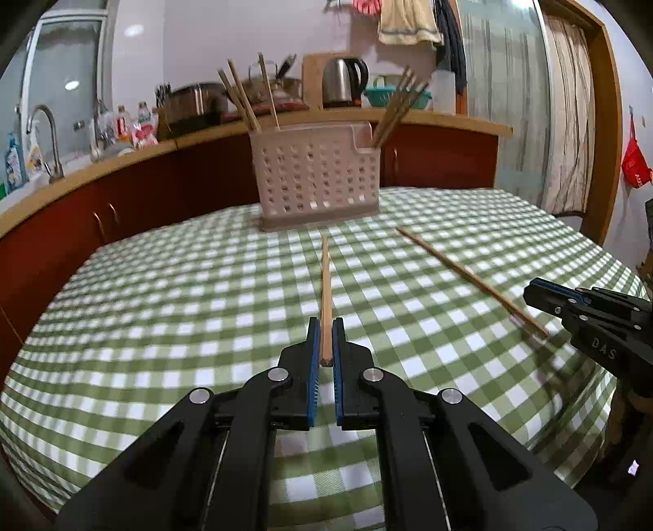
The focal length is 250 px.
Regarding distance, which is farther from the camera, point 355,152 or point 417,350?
point 355,152

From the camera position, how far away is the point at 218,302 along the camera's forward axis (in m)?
0.228

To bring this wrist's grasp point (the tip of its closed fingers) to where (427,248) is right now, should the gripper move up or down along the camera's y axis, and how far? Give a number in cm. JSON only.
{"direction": "up", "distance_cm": 5.4}

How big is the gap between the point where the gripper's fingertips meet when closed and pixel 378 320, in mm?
79

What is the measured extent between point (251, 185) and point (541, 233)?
2.682 feet

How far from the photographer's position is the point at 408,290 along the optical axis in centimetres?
22.9

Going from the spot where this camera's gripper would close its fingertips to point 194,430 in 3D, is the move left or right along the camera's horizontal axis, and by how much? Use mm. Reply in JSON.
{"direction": "left", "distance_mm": 34}

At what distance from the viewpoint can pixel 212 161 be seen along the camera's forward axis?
763 mm

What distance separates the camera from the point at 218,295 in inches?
9.40

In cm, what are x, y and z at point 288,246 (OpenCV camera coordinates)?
(-4.9, -2.2, 32.1)

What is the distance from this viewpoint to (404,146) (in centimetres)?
65.4

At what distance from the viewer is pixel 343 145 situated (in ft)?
1.046

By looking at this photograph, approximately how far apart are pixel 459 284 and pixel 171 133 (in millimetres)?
1160

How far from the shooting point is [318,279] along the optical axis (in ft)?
0.834

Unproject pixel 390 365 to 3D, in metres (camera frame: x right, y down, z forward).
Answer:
(0.043, 0.070, 0.158)

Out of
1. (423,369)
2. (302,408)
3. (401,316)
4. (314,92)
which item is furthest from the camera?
(314,92)

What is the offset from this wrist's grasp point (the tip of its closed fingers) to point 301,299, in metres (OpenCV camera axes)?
(-0.023, -0.002, 0.098)

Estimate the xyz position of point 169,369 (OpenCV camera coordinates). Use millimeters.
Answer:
(-123, 82, 156)

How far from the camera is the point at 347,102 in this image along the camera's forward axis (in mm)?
772

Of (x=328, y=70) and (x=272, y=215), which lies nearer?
(x=272, y=215)

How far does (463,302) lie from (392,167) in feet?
1.931

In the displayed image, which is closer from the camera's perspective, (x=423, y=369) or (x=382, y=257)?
(x=423, y=369)

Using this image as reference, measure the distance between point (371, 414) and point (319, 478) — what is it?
76 mm

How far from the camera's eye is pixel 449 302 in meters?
0.206

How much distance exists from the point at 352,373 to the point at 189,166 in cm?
95.5

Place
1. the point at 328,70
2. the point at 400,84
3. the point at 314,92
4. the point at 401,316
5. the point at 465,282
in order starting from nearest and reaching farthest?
the point at 401,316 < the point at 465,282 < the point at 400,84 < the point at 328,70 < the point at 314,92

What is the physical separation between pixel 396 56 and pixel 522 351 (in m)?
1.334
